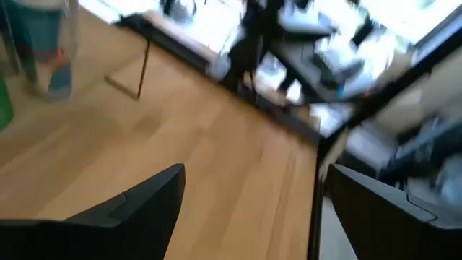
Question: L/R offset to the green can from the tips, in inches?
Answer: 10.3 inches to the left

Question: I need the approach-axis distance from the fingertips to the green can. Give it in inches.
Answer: 5.9 inches

